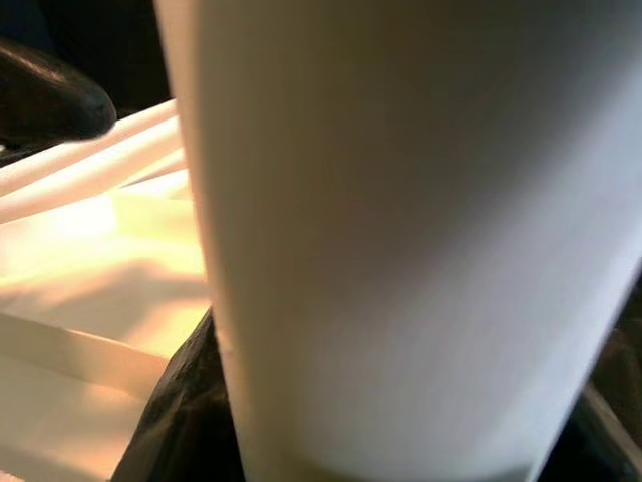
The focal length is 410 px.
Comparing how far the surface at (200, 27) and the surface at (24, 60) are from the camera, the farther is the surface at (24, 60).
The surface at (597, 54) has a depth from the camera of 4.1 cm.
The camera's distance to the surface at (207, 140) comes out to 4.8 cm.
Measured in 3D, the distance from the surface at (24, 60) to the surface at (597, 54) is 13.0 cm.
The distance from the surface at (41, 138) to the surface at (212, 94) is 9.7 cm.
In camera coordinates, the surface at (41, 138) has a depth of 11.5 cm.
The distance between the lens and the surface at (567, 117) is 4.3 cm.
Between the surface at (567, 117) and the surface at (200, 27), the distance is 4.0 cm.
